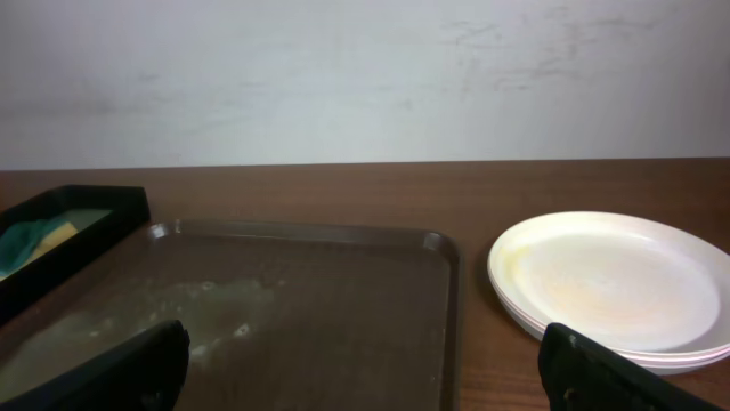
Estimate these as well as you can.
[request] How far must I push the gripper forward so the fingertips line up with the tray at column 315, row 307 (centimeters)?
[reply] About 20.2 centimeters, forward only.
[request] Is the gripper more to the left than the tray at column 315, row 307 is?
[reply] No
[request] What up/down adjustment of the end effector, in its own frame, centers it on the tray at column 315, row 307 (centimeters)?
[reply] Move the gripper 16.0 centimeters down.
